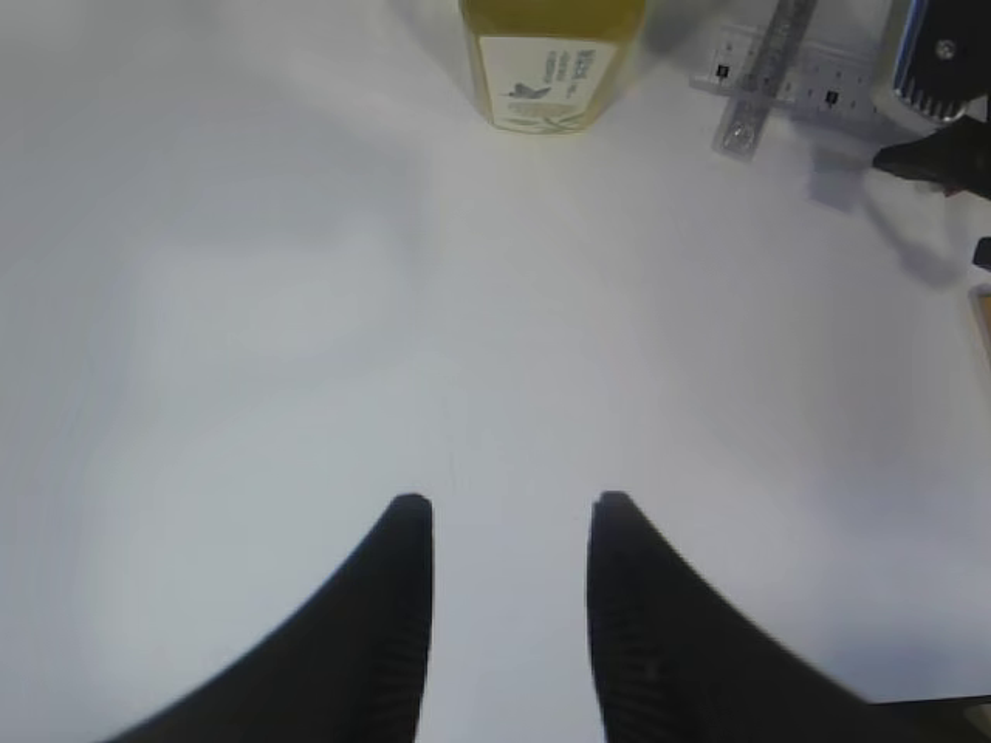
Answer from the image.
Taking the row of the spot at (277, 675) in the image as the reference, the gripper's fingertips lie above it.
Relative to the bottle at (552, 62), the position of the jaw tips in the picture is lower.
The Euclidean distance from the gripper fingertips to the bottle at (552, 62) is 187 mm.
